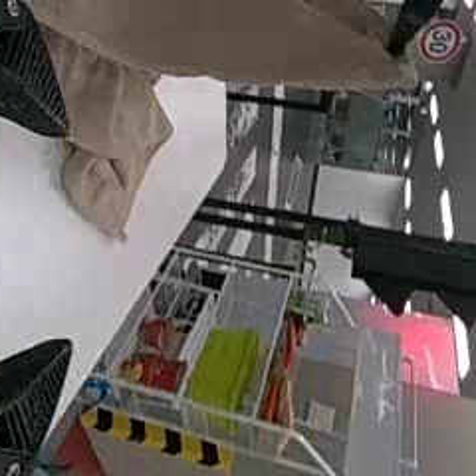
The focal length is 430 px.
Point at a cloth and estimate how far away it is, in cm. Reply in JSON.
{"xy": [119, 123], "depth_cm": 44.4}
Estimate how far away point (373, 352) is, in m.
1.925
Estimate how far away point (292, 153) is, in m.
7.741
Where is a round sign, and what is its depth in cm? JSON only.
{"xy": [443, 34], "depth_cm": 494.4}
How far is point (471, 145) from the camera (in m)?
6.437
